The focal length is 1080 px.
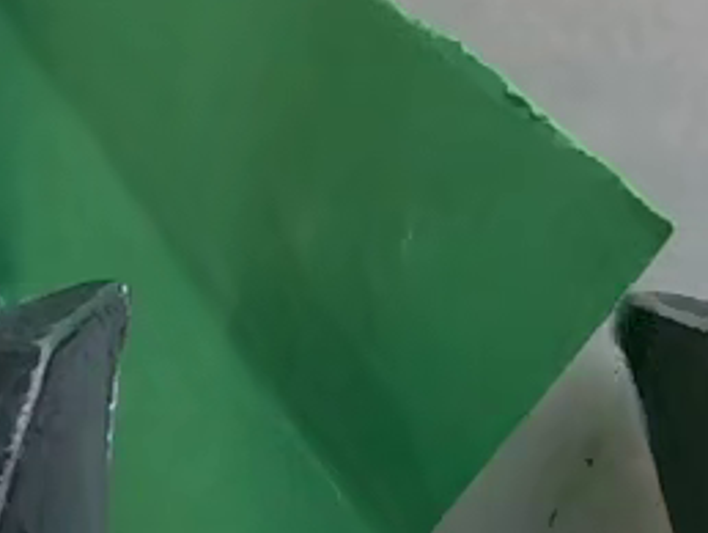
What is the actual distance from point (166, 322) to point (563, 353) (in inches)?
1.95

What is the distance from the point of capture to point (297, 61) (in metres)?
0.138

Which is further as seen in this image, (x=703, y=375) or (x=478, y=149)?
(x=478, y=149)

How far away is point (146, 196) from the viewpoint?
0.144 metres

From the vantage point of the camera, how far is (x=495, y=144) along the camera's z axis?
0.402ft

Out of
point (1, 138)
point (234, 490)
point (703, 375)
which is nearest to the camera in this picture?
point (703, 375)

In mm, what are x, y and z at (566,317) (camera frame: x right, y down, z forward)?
(22, 5, 113)

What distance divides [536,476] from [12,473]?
56mm

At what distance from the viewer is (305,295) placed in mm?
124

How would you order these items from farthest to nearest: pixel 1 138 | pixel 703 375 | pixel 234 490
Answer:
pixel 1 138 > pixel 234 490 > pixel 703 375

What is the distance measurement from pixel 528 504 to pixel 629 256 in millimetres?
28

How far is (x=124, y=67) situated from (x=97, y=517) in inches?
3.24

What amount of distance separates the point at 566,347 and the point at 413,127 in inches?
1.29

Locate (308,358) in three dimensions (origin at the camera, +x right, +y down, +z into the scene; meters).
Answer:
(-0.005, 0.010, 0.122)

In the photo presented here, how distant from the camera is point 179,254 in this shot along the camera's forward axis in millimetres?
137

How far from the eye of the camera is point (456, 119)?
0.413 ft

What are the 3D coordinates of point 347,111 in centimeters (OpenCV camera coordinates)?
(-0.1, -1.9, 13.2)

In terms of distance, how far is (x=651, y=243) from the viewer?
0.371 ft

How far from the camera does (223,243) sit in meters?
0.134

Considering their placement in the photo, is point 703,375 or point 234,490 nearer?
point 703,375

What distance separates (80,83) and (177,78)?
1.8cm

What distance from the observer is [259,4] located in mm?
144
